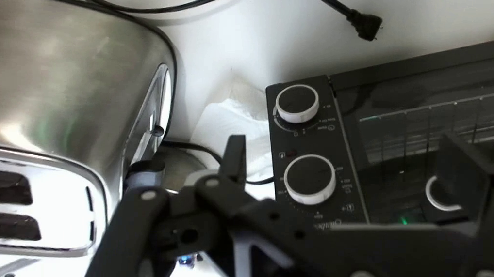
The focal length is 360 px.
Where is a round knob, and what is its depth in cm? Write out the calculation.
Position in the image: (309, 173)
Endpoints: (284, 181), (335, 178)
Size in the image = sqrt((335 - 284)^2 + (181 - 178)^2) = 51 px
Real size: about 4.2 cm
Depth = focal length * real size / size in the image = 360 * 4.2 / 51 = 29.6 cm
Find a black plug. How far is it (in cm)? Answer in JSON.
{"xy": [365, 21], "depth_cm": 35.0}
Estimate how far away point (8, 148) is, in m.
0.222
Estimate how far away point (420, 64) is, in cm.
37.3
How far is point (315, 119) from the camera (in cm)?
35.0
